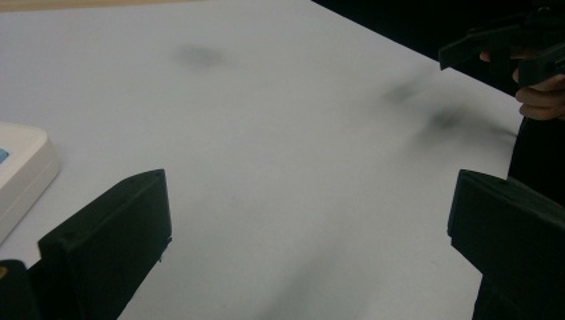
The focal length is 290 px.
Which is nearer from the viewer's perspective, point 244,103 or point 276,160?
point 276,160

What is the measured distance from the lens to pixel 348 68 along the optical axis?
16.21 inches

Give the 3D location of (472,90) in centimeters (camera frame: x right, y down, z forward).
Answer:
(31.4, -11.4, 47.0)

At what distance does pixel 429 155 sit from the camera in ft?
0.986

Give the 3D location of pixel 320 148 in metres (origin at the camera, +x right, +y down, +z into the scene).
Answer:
(0.036, -0.010, 0.265)

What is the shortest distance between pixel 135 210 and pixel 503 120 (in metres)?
0.497

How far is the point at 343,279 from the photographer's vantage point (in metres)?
0.178

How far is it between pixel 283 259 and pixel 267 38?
34.3 centimetres

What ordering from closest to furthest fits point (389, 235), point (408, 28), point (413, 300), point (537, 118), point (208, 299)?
point (208, 299), point (413, 300), point (389, 235), point (537, 118), point (408, 28)

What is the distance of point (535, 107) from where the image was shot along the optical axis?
0.305m

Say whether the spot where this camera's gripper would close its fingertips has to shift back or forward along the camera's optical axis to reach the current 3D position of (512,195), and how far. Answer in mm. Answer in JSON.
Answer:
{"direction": "back", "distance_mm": 44}

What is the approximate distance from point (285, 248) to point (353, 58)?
0.354m

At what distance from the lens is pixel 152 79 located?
0.929 ft

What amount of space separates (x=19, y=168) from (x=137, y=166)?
0.065 metres

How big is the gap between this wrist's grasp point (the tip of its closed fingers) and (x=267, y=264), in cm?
8.5

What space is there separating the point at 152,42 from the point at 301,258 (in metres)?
0.301

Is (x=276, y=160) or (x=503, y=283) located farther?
(x=276, y=160)

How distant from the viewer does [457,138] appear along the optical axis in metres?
0.342

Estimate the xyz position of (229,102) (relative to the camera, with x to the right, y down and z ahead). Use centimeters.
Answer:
(-5.1, -5.7, 28.5)

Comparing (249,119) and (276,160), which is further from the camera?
(249,119)

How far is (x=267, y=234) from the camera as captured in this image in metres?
0.188

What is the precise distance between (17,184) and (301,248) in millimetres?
162

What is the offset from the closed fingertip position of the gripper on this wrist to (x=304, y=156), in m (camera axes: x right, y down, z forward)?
(0.010, -0.009, 0.139)

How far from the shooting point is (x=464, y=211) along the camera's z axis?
0.256ft

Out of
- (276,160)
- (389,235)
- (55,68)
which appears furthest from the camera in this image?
(55,68)

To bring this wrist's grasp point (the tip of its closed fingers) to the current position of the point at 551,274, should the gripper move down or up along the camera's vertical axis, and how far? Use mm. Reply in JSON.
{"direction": "down", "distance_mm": 16}

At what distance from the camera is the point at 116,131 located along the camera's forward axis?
0.729ft
